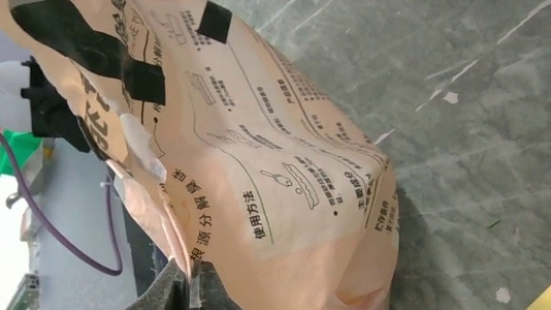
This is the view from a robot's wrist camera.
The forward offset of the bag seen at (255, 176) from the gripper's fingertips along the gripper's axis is 1.9 inches.
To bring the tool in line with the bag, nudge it right.
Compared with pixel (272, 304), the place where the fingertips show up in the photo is higher.
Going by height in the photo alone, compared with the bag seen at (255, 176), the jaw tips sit lower.
